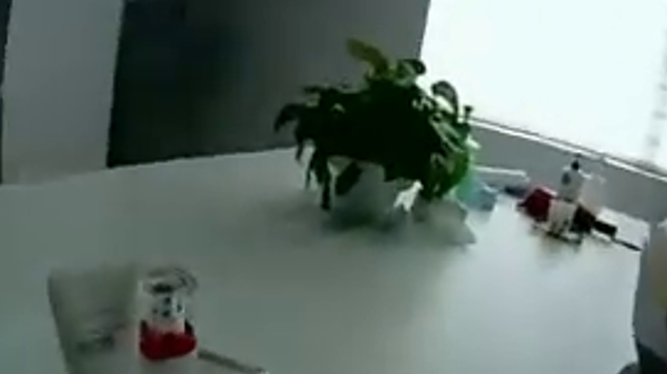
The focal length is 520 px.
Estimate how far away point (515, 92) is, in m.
2.31
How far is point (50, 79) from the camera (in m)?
2.39
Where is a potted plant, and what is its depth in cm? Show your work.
Position in the image: (377, 134)
Opposite edges: (324, 83), (439, 198)
Size in the image = sqrt((439 - 324)^2 + (198 - 83)^2) = 163 px
Actual size: about 33.9 cm
Depth = focal length * actual size / size in the image = 520 * 33.9 / 163 = 108.1 cm
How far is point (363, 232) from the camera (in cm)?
100.1
